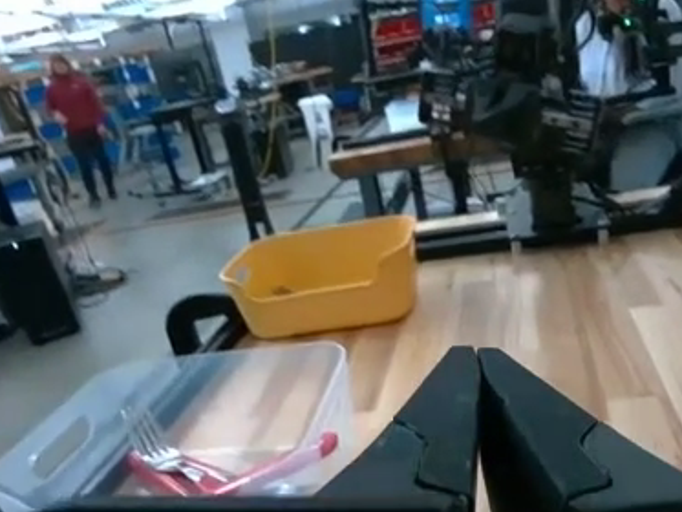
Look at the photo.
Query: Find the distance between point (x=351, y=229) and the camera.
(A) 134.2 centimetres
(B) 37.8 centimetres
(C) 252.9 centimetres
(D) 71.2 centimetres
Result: D
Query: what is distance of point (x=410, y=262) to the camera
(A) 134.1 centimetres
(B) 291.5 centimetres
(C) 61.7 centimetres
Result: C
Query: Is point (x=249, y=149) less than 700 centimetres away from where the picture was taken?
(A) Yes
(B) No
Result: A
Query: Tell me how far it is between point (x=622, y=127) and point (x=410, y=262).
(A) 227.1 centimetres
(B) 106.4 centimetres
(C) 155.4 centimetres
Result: C
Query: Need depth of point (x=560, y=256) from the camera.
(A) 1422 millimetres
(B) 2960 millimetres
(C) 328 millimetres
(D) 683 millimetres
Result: D
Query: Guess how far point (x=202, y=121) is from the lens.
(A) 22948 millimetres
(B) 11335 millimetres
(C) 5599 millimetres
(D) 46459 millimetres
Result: C
